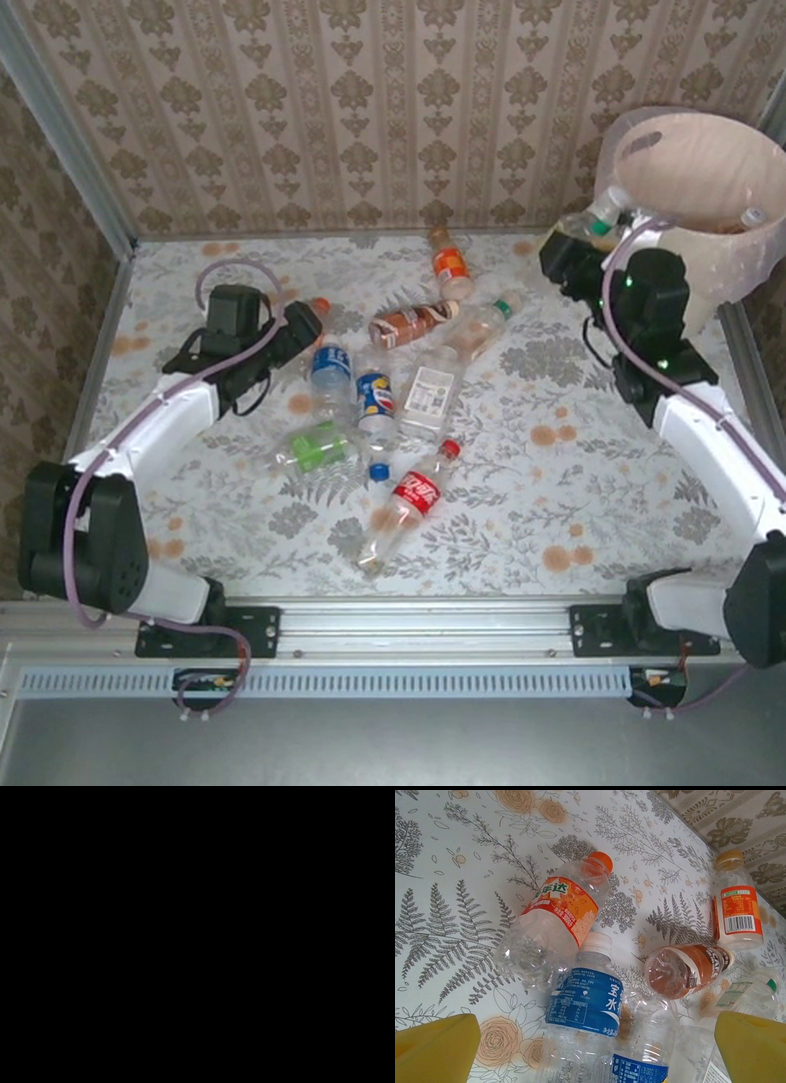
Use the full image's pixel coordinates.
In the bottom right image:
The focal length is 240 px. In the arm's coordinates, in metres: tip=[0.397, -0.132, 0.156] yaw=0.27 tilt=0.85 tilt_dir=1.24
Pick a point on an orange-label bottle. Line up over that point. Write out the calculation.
Orange-label bottle: pixel (557, 920)
Where the gripper would land: (511, 1006)
Gap right in the image ≈ 0.016 m
Gap up in the image ≈ 0.064 m
Image right, in the arm's axes = (cos(yaw), sin(yaw)) = (cos(0.27), sin(0.27)) = (0.964, 0.267)
Image up, in the arm's axes = (-sin(yaw), cos(yaw)) = (-0.267, 0.964)
Move = gap right × image right + gap up × image up = 0.016 × (0.964, 0.267) + 0.064 × (-0.267, 0.964) = (-0.002, 0.066) m
Target = tip + move = (0.397, -0.132) + (-0.002, 0.066) = (0.395, -0.066) m
Distance to move = √((-0.002)² + 0.066²) = 0.066 m
Lined up to begin with (within 0.02 m)? 0.066 ≥ 0.02, so no
